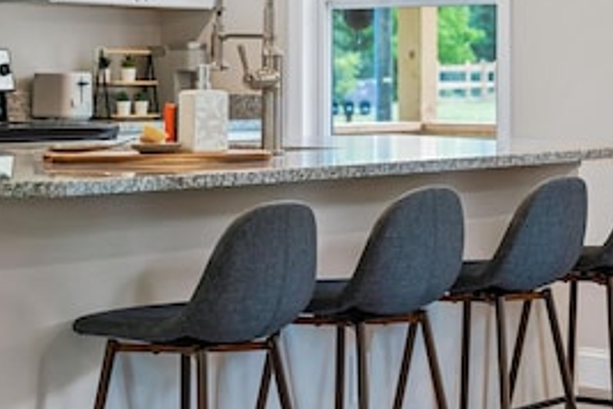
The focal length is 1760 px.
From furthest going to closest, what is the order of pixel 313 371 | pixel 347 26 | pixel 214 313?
1. pixel 347 26
2. pixel 313 371
3. pixel 214 313

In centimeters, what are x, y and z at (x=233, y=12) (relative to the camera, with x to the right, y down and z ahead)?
(-29, -76, 698)

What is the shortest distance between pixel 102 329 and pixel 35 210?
257 millimetres

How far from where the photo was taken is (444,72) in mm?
6561

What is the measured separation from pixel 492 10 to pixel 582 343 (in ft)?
4.01

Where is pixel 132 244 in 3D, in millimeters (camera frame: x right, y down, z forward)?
(-351, 82, 3547)

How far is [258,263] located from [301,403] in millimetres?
927

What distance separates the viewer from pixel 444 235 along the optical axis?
3647 millimetres

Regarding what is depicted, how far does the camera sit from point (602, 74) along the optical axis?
610 centimetres

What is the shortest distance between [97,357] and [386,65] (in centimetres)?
346

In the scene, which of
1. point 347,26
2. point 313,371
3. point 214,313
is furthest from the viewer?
point 347,26

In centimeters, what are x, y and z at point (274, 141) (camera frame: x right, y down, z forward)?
(-8, -15, 432)

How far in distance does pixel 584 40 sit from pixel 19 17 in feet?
6.87

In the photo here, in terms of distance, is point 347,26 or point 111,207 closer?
point 111,207

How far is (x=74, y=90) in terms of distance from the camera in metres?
6.58

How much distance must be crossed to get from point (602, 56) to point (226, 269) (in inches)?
127

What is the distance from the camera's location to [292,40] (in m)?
6.84

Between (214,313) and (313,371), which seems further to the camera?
(313,371)

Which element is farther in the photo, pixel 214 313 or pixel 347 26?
pixel 347 26

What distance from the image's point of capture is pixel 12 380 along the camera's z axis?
3278 mm

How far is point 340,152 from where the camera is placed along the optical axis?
4.23 m

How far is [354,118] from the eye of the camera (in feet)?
22.4

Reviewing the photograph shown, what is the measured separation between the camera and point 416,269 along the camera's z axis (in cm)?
358
